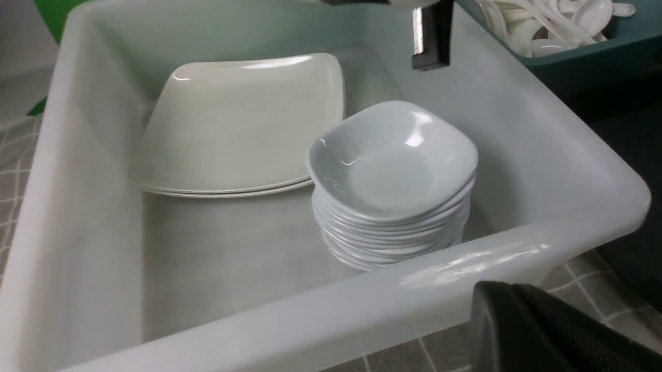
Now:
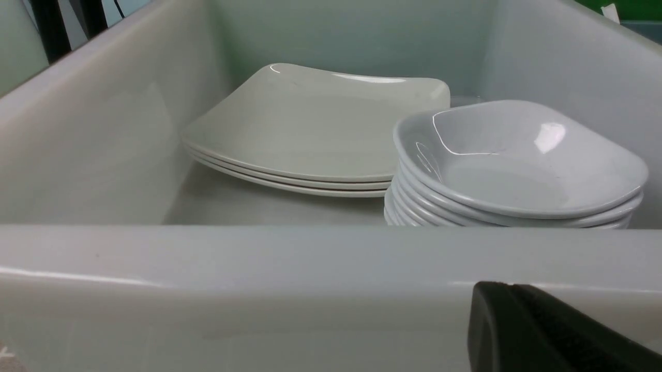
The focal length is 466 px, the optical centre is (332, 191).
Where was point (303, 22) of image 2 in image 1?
[193, 25]
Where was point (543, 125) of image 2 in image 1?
[409, 120]
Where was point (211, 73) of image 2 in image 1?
[126, 97]
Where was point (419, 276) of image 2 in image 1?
[344, 314]
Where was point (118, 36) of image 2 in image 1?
[54, 127]
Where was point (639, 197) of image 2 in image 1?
[472, 178]
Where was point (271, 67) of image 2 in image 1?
[176, 72]
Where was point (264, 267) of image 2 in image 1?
[263, 334]
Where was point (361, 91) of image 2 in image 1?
[265, 76]
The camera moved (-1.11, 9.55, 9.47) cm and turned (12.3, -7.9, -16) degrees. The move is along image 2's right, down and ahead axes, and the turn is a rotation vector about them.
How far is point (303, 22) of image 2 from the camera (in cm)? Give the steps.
Match in image 1: (193, 25)
Lens distortion: small
With the camera's turn undone = (193, 25) rotated by (-12.3, 7.9, 16) degrees = (299, 112)
Shift in y = 112 − 22 = 90 px
Pixels from centre = 112 − 191 = -79 px
Depth = (focal length × move down − pixels from centre × move ahead) ÷ shift = (466 × 9.55 − (-79) × 9.47) ÷ 90 = (4450.3 − (-748.13)) ÷ 90 = 5198.43 ÷ 90 = 57.8 cm
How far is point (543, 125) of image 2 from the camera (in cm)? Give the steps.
Match in image 1: (409, 120)
Lens distortion: small
With the camera's turn undone = (409, 120) rotated by (-12.3, 7.9, 16) degrees = (479, 253)
Shift in y = 253 − 125 = 128 px
Pixels from centre = 253 − 191 = 62 px
Depth = (focal length × move down − pixels from centre × move ahead) ÷ shift = (466 × 9.55 − 62 × 9.47) ÷ 128 = (4450.3 − 587.14) ÷ 128 = 3863.16 ÷ 128 = 30.2 cm
